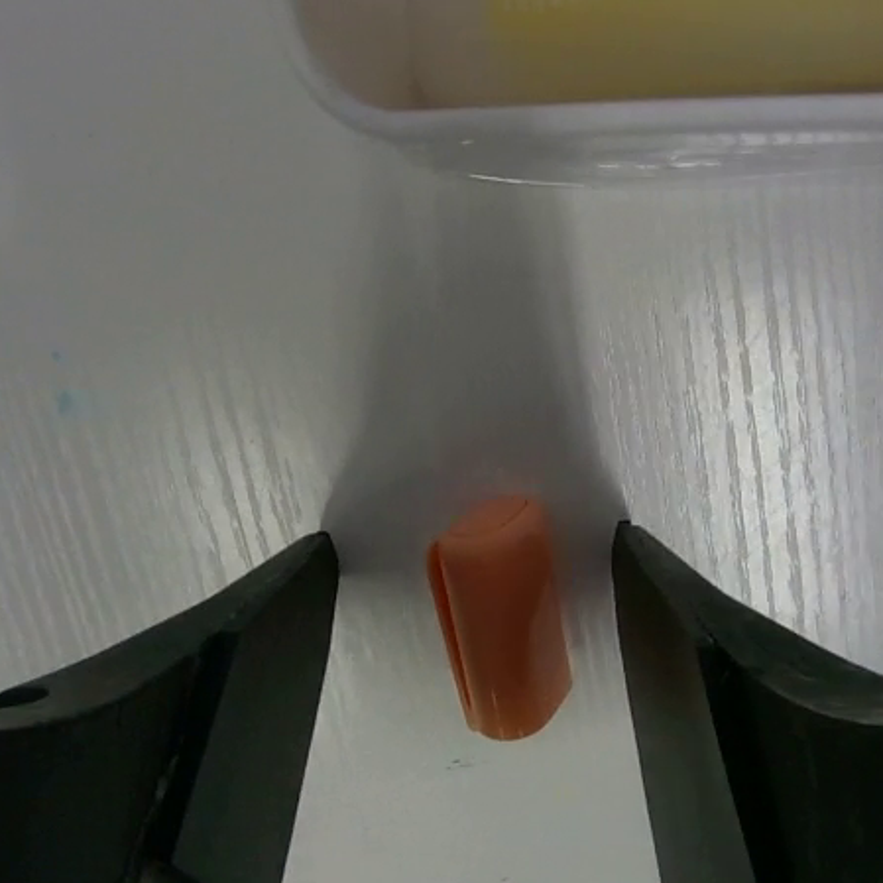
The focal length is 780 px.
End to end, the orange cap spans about 0.04 m.
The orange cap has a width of 0.02 m.
